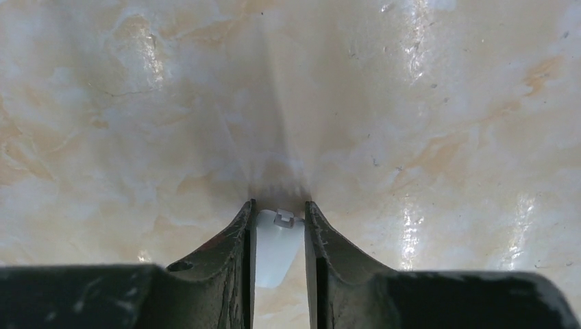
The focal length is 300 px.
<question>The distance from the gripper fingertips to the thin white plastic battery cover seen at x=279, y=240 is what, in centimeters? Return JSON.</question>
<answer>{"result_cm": 2.0}</answer>
